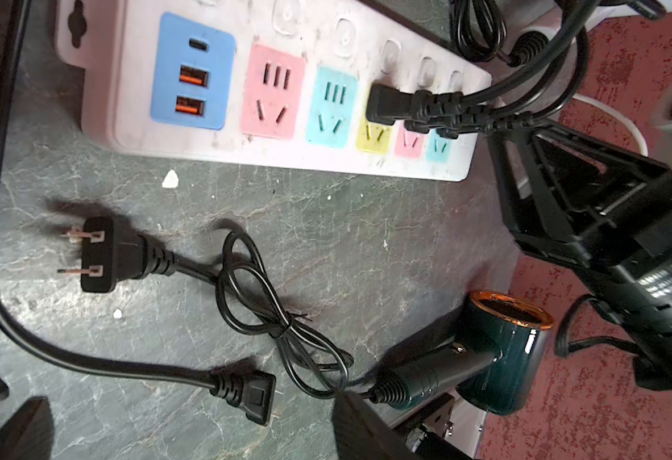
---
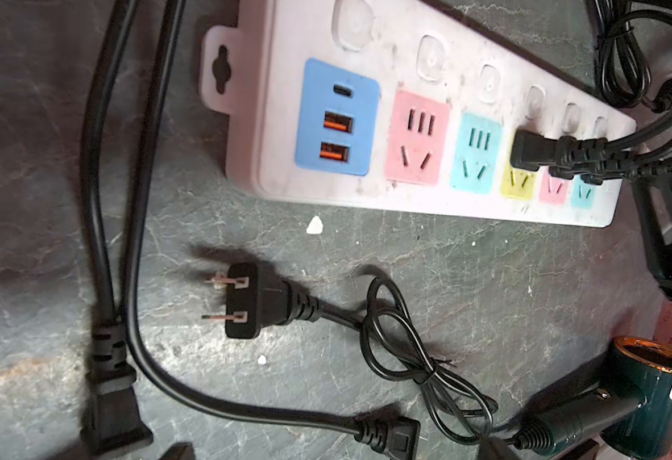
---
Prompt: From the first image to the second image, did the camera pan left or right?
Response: left

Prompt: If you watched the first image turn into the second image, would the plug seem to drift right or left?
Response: right

